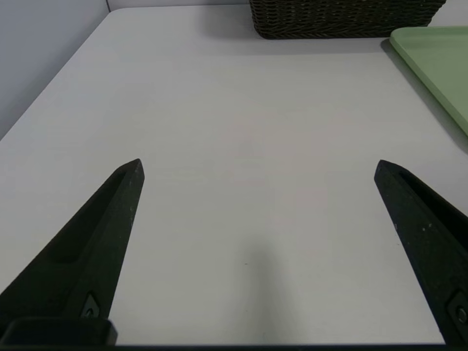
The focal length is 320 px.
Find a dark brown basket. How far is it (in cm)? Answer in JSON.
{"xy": [286, 18], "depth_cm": 41.3}
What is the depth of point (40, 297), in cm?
6.5
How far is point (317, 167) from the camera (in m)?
0.252
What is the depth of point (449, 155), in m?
0.258
